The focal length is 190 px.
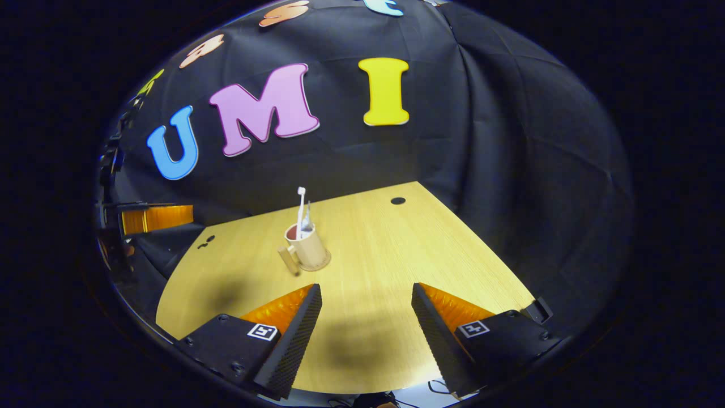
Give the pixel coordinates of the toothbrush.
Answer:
(300,207)

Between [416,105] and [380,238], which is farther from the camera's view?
[416,105]

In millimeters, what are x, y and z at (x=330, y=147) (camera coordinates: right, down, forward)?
(-114, -242, 596)

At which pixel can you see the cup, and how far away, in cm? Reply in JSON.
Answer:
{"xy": [308, 249], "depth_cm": 39.8}

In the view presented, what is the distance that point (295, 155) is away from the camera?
0.585m

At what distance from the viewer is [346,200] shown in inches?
28.18

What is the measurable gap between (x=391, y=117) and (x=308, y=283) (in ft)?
2.045

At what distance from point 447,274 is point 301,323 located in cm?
32.4

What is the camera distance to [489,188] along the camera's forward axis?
562 mm

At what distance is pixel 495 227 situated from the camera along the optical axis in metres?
0.591

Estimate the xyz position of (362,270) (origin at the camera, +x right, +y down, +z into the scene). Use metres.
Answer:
(-0.002, 0.155, 0.389)

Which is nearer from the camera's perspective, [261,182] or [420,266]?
[420,266]

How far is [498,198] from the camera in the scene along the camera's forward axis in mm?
550

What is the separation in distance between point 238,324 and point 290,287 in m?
0.351

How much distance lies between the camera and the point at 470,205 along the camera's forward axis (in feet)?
2.139

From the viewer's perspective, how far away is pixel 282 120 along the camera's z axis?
19.24 inches

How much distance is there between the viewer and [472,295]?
0.854 feet

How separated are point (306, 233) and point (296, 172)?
342 mm
